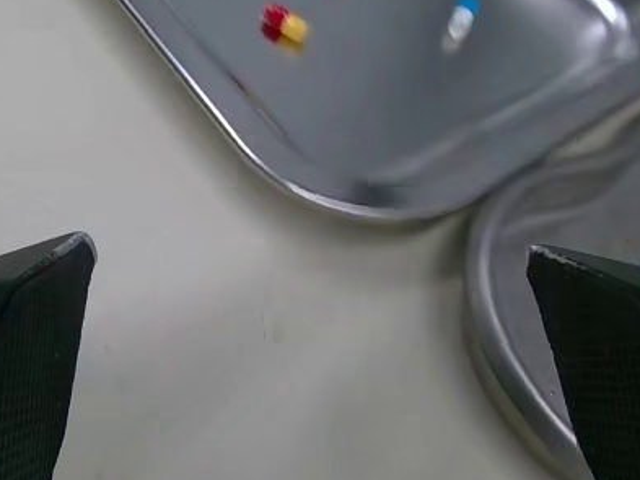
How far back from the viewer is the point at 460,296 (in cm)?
19.0

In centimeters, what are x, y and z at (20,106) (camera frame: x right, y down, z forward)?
(-9.5, -4.2, 19.3)

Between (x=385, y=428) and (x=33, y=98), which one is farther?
(x=33, y=98)

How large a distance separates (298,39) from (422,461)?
14.7 cm

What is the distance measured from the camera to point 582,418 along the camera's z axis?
0.299 feet

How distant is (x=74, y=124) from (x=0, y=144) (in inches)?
0.89

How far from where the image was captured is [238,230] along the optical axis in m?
0.187

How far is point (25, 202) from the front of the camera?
17.6cm

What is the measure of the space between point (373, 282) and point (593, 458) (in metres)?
0.103

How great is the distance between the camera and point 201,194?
19.1 centimetres

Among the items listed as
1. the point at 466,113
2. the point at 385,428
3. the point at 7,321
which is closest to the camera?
the point at 7,321

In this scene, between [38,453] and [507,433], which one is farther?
[507,433]

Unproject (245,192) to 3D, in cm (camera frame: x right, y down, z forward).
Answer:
(-2.3, -1.5, 19.4)

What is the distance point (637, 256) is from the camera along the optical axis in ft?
0.695

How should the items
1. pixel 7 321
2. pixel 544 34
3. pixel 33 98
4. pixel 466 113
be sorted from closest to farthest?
pixel 7 321, pixel 33 98, pixel 466 113, pixel 544 34

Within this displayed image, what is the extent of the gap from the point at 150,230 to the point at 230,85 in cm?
4.9

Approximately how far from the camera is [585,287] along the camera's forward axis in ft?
0.296

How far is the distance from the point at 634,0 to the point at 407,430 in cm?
22.1

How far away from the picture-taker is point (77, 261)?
92 millimetres

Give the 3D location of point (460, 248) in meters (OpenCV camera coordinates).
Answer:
(0.042, 0.002, 0.198)

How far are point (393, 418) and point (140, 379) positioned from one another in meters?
0.066

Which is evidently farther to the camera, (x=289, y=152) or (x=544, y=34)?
(x=544, y=34)

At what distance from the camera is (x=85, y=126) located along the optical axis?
19.4 centimetres
